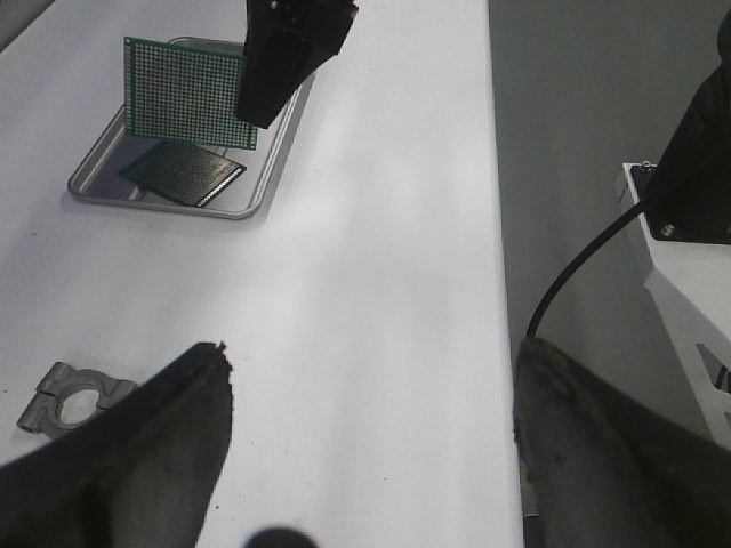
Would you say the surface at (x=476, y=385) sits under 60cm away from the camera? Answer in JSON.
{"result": true}
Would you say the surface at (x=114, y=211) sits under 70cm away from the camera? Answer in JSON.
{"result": true}
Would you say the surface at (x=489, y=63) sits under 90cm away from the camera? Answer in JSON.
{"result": true}
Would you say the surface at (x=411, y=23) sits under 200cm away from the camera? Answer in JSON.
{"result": true}
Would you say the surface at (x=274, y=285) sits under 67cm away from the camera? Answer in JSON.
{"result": true}
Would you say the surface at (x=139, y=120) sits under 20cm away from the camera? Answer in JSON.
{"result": false}
